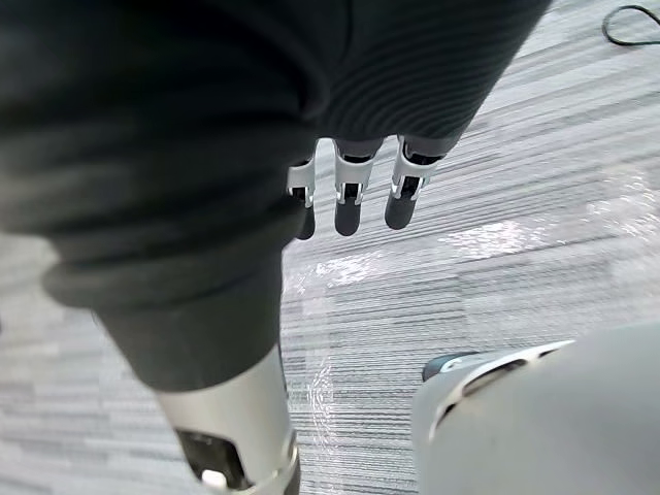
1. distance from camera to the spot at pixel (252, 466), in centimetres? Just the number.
7.4
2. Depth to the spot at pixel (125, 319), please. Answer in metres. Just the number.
0.055
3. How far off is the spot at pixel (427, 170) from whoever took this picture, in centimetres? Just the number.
14.5
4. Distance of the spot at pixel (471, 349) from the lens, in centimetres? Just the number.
52.0
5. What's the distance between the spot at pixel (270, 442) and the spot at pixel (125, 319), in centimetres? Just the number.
4.7
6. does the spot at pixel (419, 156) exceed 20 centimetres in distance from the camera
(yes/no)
no
